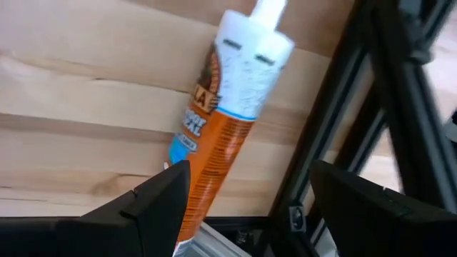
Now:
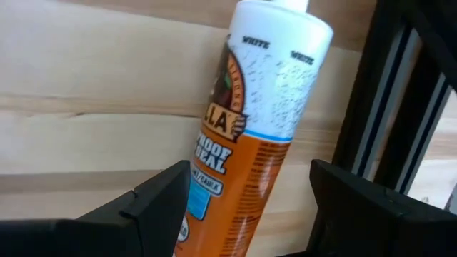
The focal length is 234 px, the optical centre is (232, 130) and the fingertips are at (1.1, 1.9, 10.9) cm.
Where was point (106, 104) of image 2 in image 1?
[119, 74]
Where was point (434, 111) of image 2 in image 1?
[382, 121]
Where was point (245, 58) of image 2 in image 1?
[223, 54]
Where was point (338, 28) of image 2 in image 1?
[311, 37]
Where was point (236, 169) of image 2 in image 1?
[208, 134]
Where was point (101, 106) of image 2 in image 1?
[115, 75]
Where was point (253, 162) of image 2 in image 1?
[221, 131]
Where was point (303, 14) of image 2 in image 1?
[271, 30]
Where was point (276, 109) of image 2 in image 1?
[242, 95]
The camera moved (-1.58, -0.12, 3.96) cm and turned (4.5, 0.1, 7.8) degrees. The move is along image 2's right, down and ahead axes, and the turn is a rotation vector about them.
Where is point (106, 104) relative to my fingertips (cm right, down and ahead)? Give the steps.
Match in image 1: (119, 74)
Lens distortion: small
Corrected for the turn = (119, 74) rotated by (-4.5, -0.1, -7.8) degrees = (115, 109)
Shift in x = 115 - 106 = 9 px, too small to triangulate
Estimated depth ≈ 12.4 cm
Right of the camera = (x - centre x) * depth / focal length = (106 - 232) * 12.4 / 234 = -6.7 cm
Down from the camera = (y - centre y) * depth / focal length = (104 - 130) * 12.4 / 234 = -1.4 cm
Offset = (right, down, depth) - fingertips = (-6.7, -1.4, 12.4) - (1.1, 1.9, 10.9) = (-7.8, -3.3, 1.5) cm
Is that point where the fingertips would close? no
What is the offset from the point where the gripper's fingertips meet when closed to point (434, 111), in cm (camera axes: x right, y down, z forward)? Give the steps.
Match in image 1: (382, 121)
Lens distortion: small
Corrected for the turn = (382, 121) rotated by (-4.5, -0.1, -7.8) degrees = (380, 119)
Shift in x = 380 - 434 = -54 px
Pixels from centre = 380 - 232 = 148 px
Depth = (focal length * move right - pixels from centre * move ahead) / shift = (234 * (-1.58) - 148 * 3.96) / (-54) = (-369.72 - 586.08) / (-54) = -955.8 / (-54) = 17.7 cm
Right of the camera = (x - centre x) * depth / focal length = (434 - 232) * 17.7 / 234 = 15.3 cm
Down from the camera = (y - centre y) * depth / focal length = (111 - 130) * 17.7 / 234 = -1.4 cm
Offset = (right, down, depth) - fingertips = (15.3, -1.4, 17.7) - (1.1, 1.9, 10.9) = (14.2, -3.3, 6.8) cm
Is that point where the fingertips would close? no
